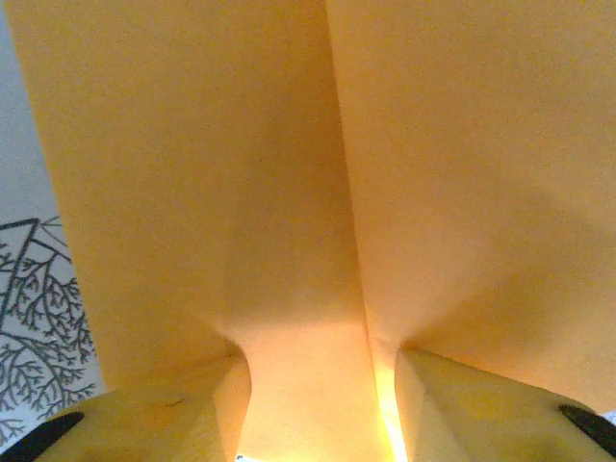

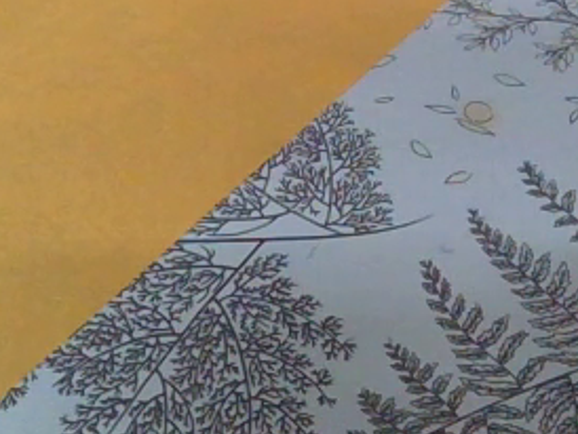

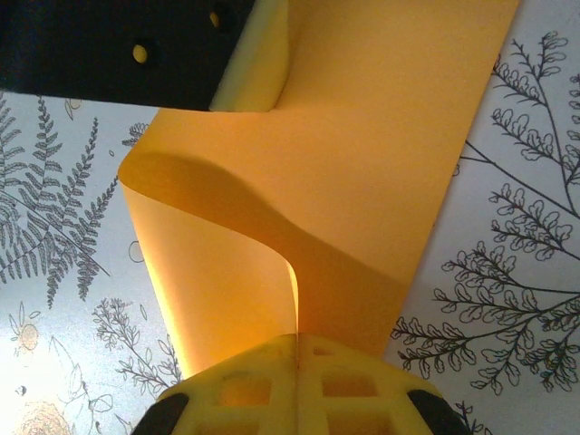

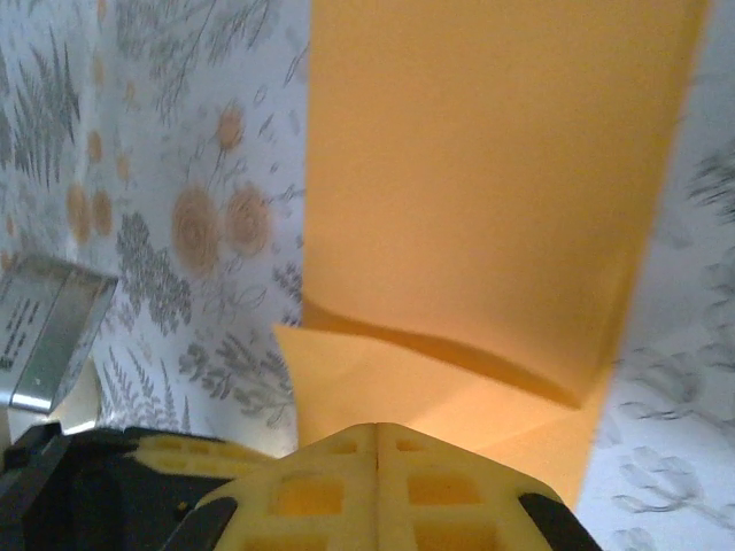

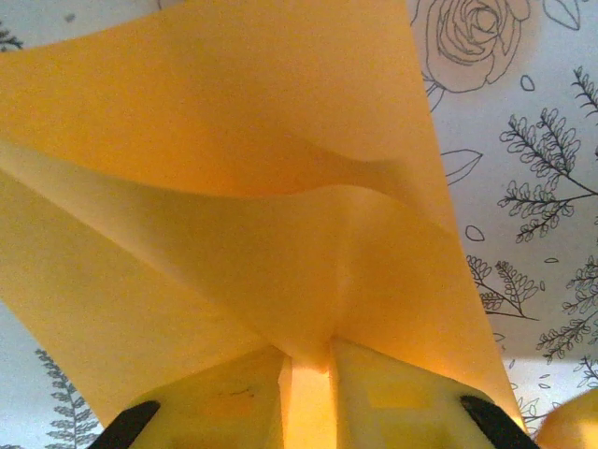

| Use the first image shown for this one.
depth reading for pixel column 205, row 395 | 0.07 m. |
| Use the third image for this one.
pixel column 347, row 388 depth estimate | 0.07 m. |
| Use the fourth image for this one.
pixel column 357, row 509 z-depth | 0.06 m. |
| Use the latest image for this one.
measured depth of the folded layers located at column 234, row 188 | 0.07 m. |
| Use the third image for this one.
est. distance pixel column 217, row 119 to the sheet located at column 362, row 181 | 0.05 m. |
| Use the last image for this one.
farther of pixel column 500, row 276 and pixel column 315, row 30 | Pixel column 500, row 276. |
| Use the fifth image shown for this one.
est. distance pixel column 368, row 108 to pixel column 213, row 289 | 0.05 m. |
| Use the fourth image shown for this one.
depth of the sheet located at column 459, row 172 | 0.12 m. |
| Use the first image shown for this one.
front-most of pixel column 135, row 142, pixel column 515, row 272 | Pixel column 135, row 142. |
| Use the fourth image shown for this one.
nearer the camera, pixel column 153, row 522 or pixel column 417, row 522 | Pixel column 417, row 522. |
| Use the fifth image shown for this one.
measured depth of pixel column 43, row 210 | 0.07 m. |
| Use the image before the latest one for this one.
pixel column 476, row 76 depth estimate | 0.11 m. |
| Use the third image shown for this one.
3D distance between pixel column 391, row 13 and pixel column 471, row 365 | 0.10 m. |
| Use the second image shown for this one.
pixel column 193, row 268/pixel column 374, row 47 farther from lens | Pixel column 374, row 47. |
